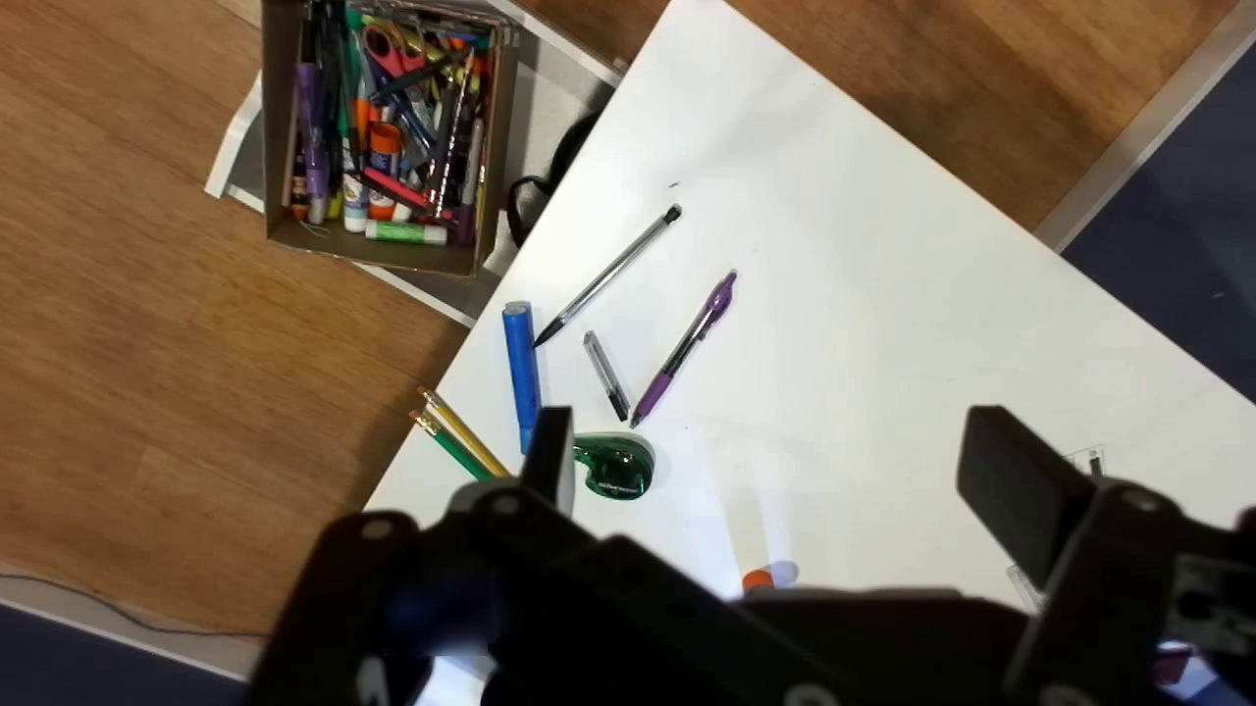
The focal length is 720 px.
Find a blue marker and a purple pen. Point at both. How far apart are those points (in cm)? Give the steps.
Blue marker: pixel (516, 315), depth ≈ 49.9 cm
Purple pen: pixel (721, 295), depth ≈ 50.1 cm
Offset across the image ≈ 14.3 cm
Depth offset = 50.1 - 49.9 = 0.2 cm
Total distance = √(offset across the image² + depth offset²) = √(14.3² + 0.2²) = 14.3 cm
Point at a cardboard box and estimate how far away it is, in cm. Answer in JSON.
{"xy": [420, 258], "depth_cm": 72.8}
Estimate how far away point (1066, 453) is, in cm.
55.2
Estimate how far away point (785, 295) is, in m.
0.51
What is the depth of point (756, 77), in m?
0.45
